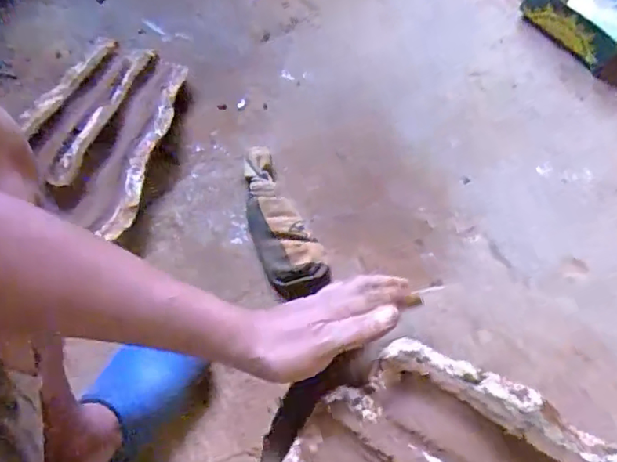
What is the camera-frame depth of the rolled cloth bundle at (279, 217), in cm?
82.0
